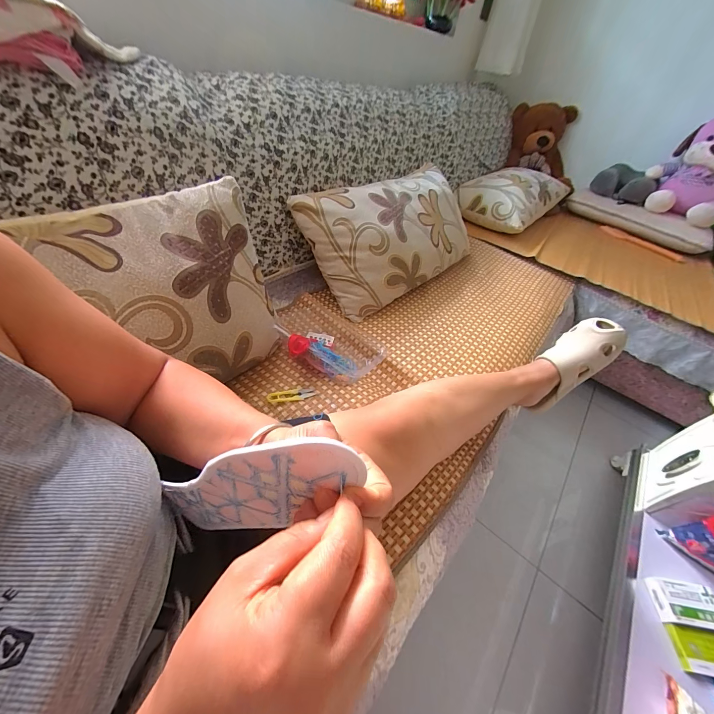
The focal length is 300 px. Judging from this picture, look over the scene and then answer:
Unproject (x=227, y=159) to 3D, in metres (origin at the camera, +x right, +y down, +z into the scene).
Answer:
(-0.267, -0.408, 0.629)

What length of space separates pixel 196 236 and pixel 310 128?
0.486 metres

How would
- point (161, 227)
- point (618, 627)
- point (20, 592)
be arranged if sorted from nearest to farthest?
1. point (20, 592)
2. point (161, 227)
3. point (618, 627)

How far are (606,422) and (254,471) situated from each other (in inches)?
63.76

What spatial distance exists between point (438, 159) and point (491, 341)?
2.855ft

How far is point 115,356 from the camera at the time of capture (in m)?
0.274

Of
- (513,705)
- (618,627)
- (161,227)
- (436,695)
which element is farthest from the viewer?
(436,695)

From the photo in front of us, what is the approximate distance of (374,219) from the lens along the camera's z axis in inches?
31.12

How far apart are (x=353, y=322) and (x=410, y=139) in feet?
2.462

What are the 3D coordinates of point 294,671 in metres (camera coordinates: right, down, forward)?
(-0.023, 0.115, 0.111)

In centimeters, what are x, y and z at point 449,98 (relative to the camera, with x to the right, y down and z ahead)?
(38.5, -108.1, 126.9)

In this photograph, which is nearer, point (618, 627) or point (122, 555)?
point (122, 555)

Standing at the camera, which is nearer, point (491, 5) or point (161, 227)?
point (161, 227)

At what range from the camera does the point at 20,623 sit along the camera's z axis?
159 mm

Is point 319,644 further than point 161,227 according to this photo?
No

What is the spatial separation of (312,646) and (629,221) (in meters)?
2.145

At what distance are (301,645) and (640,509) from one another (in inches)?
46.27

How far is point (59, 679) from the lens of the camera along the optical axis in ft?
0.515

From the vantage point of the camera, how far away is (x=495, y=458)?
64.8cm

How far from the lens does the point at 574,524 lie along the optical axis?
1161 millimetres

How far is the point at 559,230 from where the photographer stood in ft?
4.586

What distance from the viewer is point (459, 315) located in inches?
34.26

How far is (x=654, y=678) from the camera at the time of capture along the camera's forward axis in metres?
0.630
